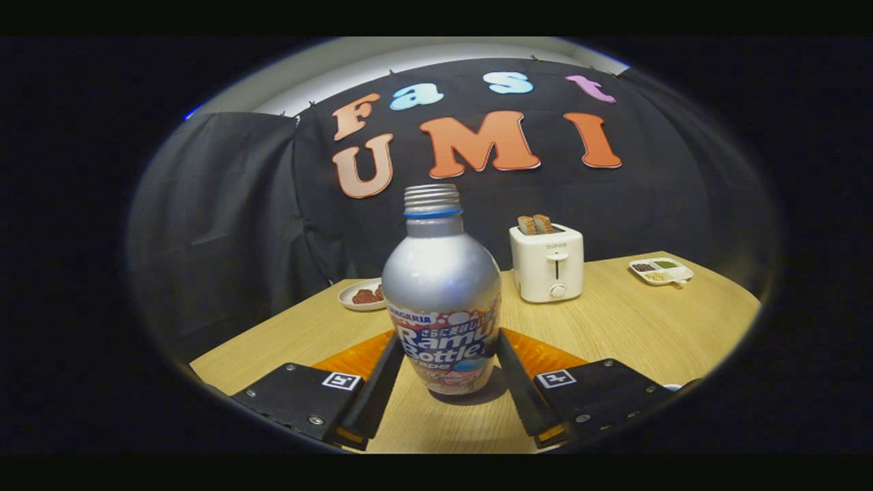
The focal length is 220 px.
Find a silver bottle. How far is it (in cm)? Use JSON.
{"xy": [440, 273], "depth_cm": 10.1}
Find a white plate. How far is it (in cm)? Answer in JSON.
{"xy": [371, 284], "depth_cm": 72.6}
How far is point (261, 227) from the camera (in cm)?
88.2
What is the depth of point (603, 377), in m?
0.061
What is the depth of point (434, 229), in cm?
10.6
